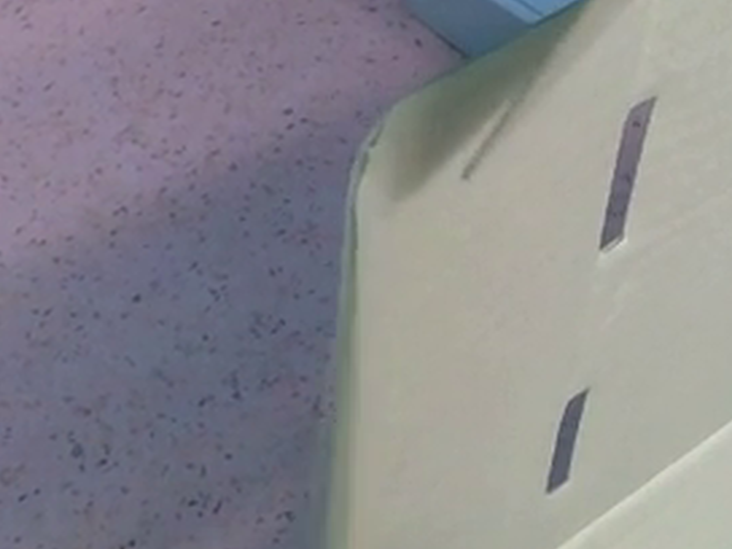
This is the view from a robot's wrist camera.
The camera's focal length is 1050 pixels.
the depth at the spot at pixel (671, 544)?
18.3 cm from the camera.
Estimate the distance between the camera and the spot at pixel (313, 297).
I'd say 37.8 cm.
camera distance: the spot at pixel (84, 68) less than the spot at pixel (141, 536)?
nope
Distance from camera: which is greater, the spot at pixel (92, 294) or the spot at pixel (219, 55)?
That would be the spot at pixel (219, 55).
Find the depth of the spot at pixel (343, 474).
Depth: 9.5 cm.
